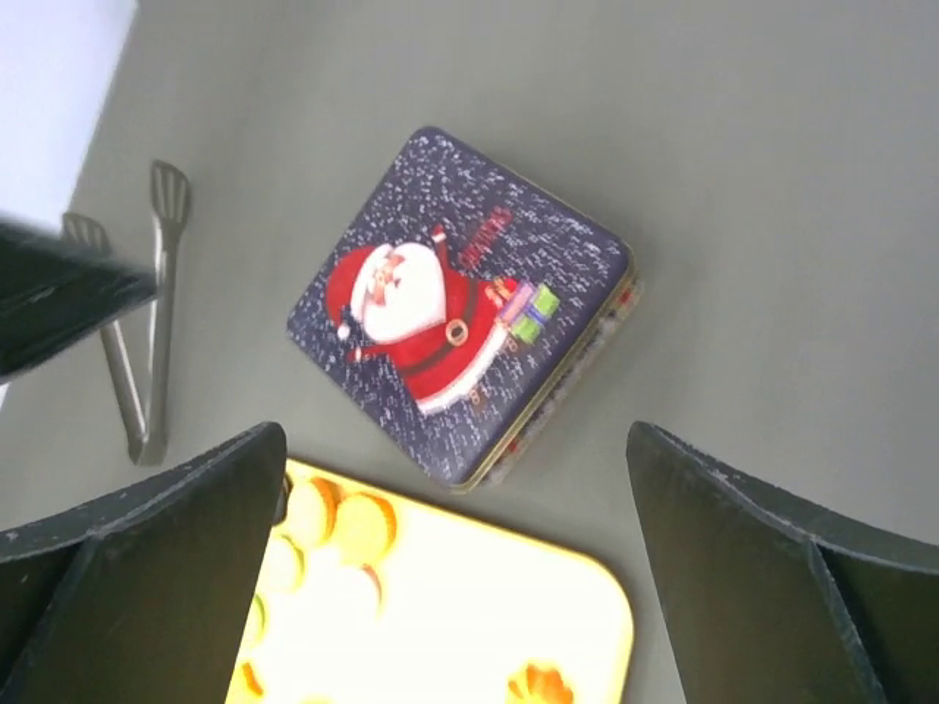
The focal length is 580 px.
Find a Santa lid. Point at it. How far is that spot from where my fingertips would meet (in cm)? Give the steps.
Where the fingertips would meet: pixel (455, 435), depth ~ 14.9 cm
Santa lid: pixel (346, 285), depth ~ 36.8 cm
Ahead = object depth - fingertip depth = 36.8 - 14.9 = 21.9 cm
Right of the fingertips ~ -7.5 cm
Down from the fingertips ~ -6.6 cm
Total distance = sqrt(ahead**2 + right**2 + down**2) = sqrt(21.9**2 + (-7.5)**2 + (-6.6)**2) = 24.1 cm
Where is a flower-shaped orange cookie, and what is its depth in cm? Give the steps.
Position in the image: (546, 681)
Opposite edges: (509, 683), (565, 683)
Size in the image = 565 - 509 = 56 px
Physical size ~ 3.4 cm
Distance from the camera = focal length * physical size / size in the image = 580 * 3.4 / 56 = 35.2 cm
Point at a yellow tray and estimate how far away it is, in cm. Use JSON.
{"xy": [480, 602], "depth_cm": 36.0}
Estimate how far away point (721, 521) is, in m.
0.096
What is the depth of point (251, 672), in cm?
42.1
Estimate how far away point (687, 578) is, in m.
0.110
